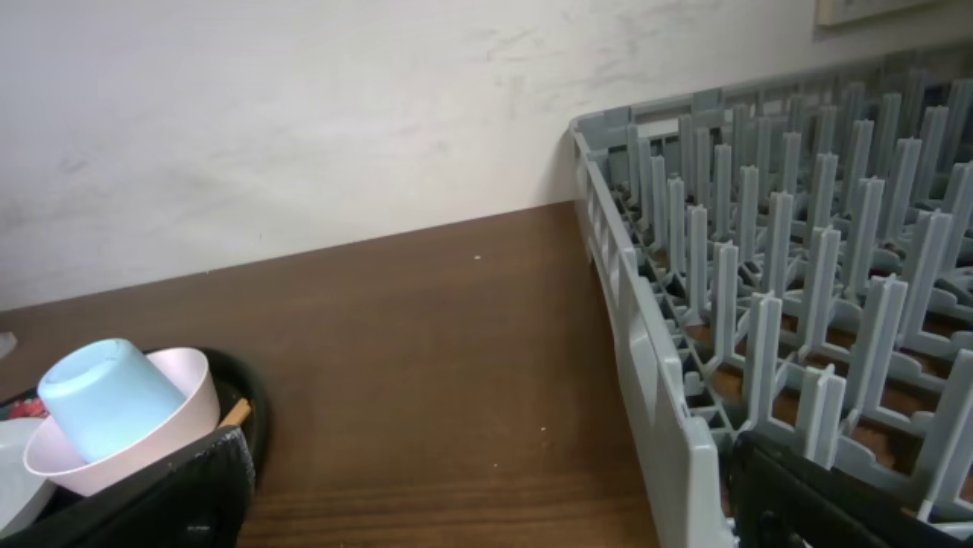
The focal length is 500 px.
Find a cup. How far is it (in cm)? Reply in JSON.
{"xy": [110, 396], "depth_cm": 32.4}
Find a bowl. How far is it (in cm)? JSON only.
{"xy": [55, 463], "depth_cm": 32.5}
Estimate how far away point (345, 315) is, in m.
0.491
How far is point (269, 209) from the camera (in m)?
0.627
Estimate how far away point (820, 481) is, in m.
0.071
